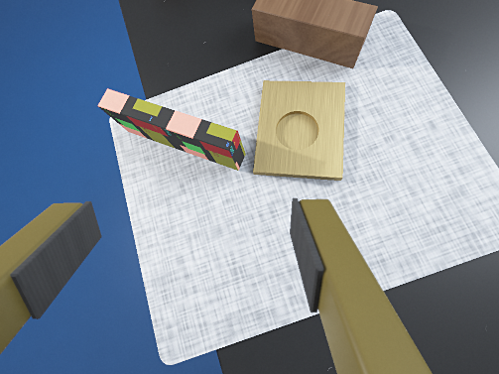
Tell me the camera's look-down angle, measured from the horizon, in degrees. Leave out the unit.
74
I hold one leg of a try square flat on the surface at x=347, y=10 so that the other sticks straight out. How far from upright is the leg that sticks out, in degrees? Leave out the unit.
0
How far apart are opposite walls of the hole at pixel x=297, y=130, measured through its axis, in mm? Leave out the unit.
45
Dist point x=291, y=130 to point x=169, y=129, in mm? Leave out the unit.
127
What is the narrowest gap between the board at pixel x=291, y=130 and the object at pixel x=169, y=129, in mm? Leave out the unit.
11
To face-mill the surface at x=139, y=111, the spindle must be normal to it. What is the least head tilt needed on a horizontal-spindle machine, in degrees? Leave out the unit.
90
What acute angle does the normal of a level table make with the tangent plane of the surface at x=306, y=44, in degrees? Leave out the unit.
0
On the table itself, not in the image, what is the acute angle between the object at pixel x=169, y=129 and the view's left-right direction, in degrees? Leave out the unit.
22
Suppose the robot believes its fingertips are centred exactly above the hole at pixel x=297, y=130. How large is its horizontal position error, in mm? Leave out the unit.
129
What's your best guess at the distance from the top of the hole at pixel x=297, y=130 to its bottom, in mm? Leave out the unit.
6
